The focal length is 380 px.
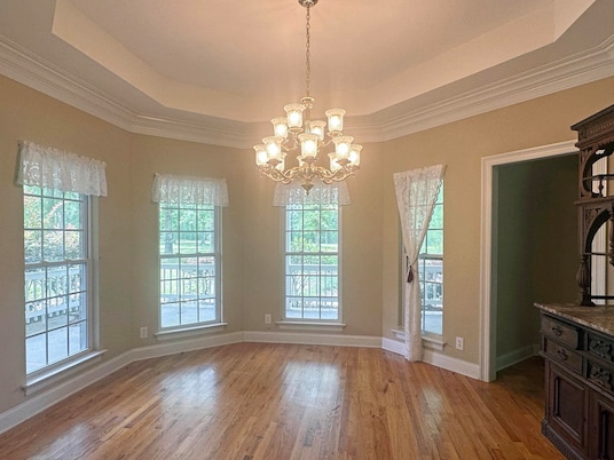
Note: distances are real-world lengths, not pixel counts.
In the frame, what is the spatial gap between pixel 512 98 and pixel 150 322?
4544 mm

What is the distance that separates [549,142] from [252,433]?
344 centimetres

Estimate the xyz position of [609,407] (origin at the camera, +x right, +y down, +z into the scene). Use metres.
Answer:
(1.64, 0.97, 2.08)

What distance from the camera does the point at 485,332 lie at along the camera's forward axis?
12.6 ft

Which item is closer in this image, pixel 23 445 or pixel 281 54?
pixel 23 445

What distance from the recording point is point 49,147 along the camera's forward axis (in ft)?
10.7

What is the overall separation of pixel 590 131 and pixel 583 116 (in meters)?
0.63

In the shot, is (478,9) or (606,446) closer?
(606,446)

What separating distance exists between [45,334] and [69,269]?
631 mm

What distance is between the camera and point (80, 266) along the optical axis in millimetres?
3756

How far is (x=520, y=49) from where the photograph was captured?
10.2 feet

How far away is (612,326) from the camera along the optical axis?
209 centimetres

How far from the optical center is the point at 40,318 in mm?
3258

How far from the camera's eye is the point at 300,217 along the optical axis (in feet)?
17.1

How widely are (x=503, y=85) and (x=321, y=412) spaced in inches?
132

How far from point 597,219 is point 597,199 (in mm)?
157

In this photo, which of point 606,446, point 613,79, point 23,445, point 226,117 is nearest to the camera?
point 606,446

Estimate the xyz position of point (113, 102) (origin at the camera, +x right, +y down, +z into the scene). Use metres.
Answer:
(-2.00, -1.31, 3.94)

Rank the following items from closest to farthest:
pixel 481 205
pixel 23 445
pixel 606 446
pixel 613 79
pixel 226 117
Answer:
pixel 606 446 < pixel 23 445 < pixel 613 79 < pixel 481 205 < pixel 226 117

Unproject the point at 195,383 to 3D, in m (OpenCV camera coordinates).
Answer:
(-1.11, 1.53, 3.71)

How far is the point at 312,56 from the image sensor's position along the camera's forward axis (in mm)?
3712

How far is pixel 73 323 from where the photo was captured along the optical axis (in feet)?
12.0

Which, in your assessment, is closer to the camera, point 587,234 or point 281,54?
point 587,234
